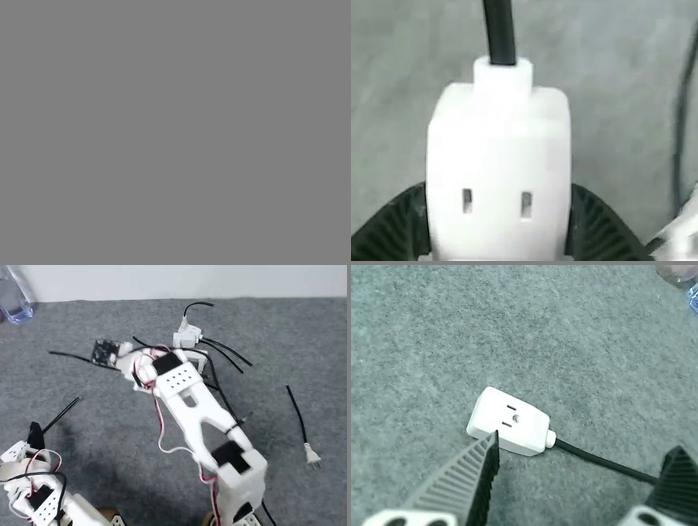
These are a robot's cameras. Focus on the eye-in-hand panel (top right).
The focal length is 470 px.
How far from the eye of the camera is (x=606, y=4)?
0.23m

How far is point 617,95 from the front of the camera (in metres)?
0.23

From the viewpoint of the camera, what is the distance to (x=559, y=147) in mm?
114

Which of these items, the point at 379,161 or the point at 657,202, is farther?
the point at 657,202

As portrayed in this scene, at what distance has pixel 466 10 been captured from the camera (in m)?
0.20

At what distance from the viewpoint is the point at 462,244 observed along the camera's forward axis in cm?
11.6

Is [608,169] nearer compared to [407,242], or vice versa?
[407,242]

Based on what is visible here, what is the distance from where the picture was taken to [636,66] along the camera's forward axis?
23.5 cm

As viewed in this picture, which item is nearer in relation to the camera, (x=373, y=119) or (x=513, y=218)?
(x=513, y=218)

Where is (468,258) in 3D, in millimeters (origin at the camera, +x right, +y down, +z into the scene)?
(-14, 31, 117)

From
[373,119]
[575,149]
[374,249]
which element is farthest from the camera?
[575,149]

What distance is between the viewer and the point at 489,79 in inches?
4.49

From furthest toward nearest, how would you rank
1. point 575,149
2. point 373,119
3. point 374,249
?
point 575,149 → point 373,119 → point 374,249

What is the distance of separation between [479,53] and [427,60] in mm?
23

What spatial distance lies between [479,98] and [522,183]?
23 millimetres

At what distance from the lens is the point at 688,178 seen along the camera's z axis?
25.5 centimetres

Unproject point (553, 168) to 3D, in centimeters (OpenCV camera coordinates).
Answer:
(0.7, 0.9, 11.4)

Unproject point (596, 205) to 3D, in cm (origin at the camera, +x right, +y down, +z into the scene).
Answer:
(1.8, 1.9, 12.0)

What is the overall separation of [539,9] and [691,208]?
12.2 centimetres

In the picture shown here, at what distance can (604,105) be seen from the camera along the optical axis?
23.2 cm

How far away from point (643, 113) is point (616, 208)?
50 mm

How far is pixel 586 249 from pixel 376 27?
131 mm
